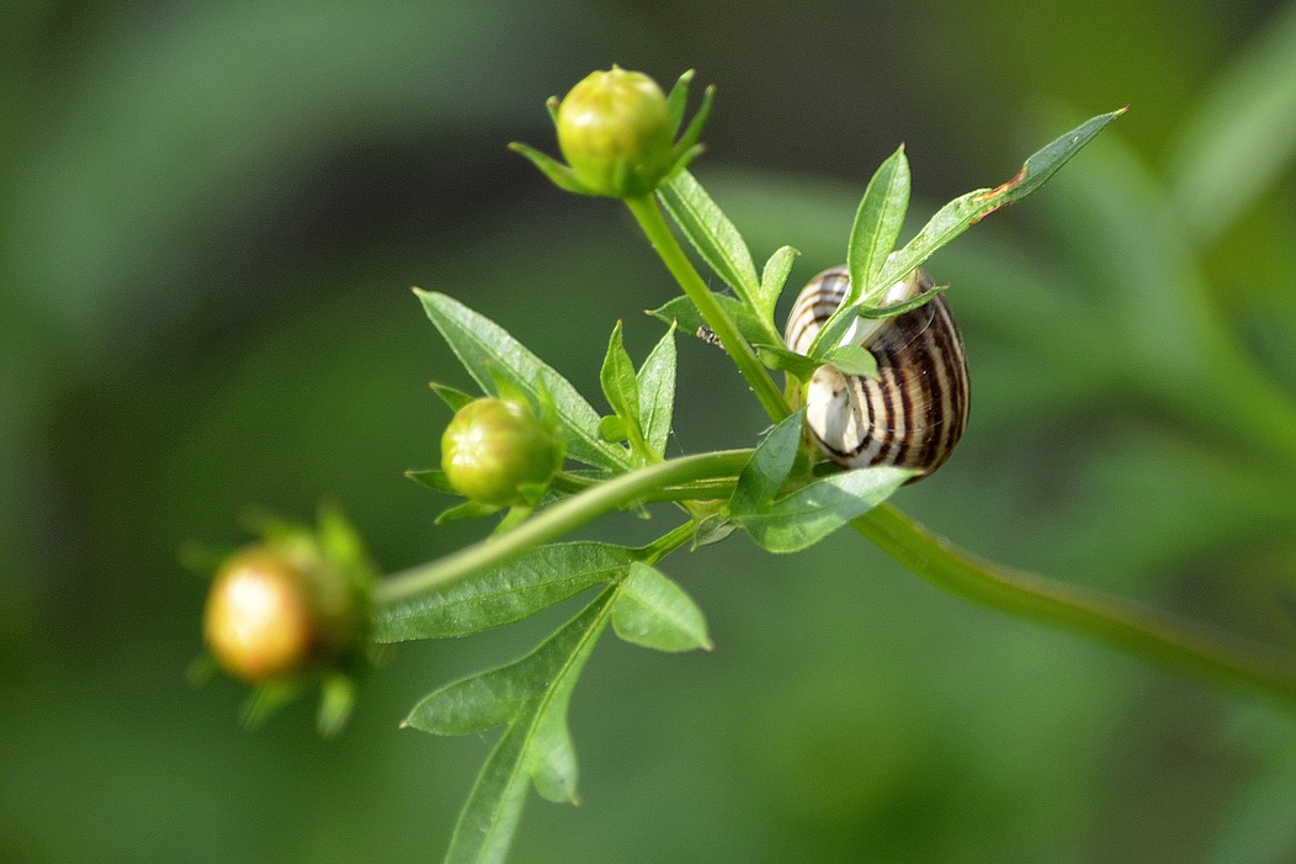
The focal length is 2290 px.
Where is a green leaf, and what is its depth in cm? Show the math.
Pixel: (956, 227)
Endpoints: (811, 346), (1126, 110)
Apparent span = sqrt((1126 - 811)^2 + (346 - 110)^2) = 394 px
Real span: about 2.9 cm
Depth = focal length * real span / apparent span = 2290 * 2.9 / 394 = 16.9 cm
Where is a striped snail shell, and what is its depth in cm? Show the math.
Pixel: (899, 382)
Endpoints: (834, 266), (929, 472)
Apparent span = sqrt((929 - 834)^2 + (472 - 266)^2) = 227 px
Real span: about 1.8 cm
Depth = focal length * real span / apparent span = 2290 * 1.8 / 227 = 18.2 cm
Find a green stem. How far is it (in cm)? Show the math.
Pixel: (558, 521)
Endpoints: (372, 594), (748, 449)
Apparent span = sqrt((748 - 372)^2 + (594 - 449)^2) = 403 px
Real span: about 2.7 cm
Depth = focal length * real span / apparent span = 2290 * 2.7 / 403 = 15.3 cm
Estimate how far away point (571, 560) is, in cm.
17.2
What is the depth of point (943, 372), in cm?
18.0
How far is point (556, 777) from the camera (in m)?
0.167
